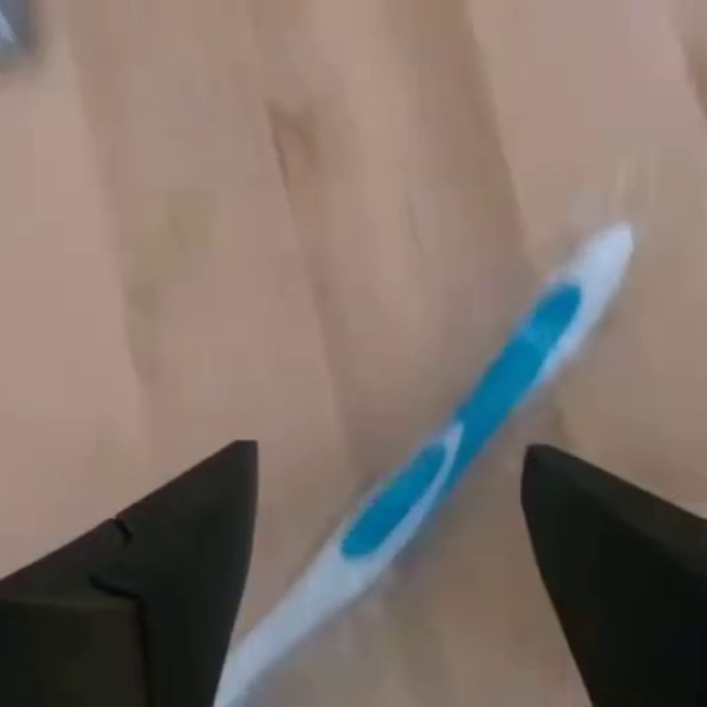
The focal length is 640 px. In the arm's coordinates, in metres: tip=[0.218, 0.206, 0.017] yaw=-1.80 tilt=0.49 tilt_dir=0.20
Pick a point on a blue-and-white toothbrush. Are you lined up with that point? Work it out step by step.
Blue-and-white toothbrush: at (389, 519)
Going straight down, the gripper lands at: (414, 458)
Error right in the picture ≈ -0.005 m
Error up in the picture ≈ -0.011 m
Picture right, in the arm's axes = (cos(yaw), sin(yaw)) = (cos(-1.80), sin(-1.80)) = (-0.227, -0.974)
Picture up, in the arm's axes = (-sin(yaw), cos(yaw)) = (0.974, -0.227)
Move = error right · picture right + error up · picture up = -0.005 · (-0.227, -0.974) + (-0.011) · (0.974, -0.227) = (-0.010, 0.007) m
Target = tip + move = (0.218, 0.206) + (-0.010, 0.007) = (0.208, 0.213) m
Length of the move = √((-0.010)² + 0.007²) = 0.012 m
Lined up (within 0.02 m)? 0.012 < 0.02, so yes
